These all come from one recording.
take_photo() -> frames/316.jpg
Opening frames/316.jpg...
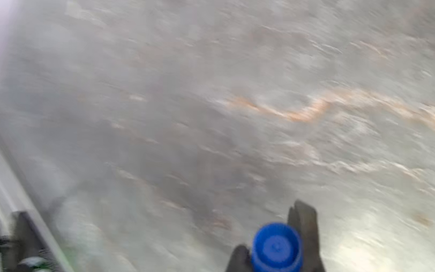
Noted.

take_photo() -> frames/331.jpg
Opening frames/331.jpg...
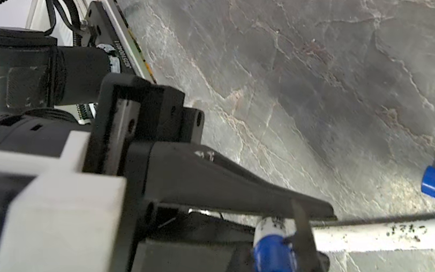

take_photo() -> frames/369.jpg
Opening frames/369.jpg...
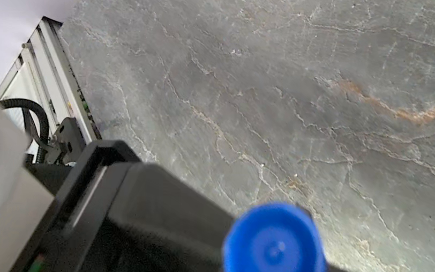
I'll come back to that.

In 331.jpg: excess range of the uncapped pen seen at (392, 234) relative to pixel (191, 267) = 4.7 cm
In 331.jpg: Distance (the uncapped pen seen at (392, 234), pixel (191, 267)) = 11.5 cm
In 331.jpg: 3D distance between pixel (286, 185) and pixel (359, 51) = 10.8 cm
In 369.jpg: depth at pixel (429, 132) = 23.4 cm
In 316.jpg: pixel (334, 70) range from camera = 21.2 cm
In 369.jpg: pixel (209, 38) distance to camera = 38.4 cm
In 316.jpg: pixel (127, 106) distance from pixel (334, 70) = 22.0 cm
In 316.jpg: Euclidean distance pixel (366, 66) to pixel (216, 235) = 16.6 cm
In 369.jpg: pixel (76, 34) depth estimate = 56.4 cm
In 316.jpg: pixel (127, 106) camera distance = 36.6 cm
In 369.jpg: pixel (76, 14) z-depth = 57.5 cm
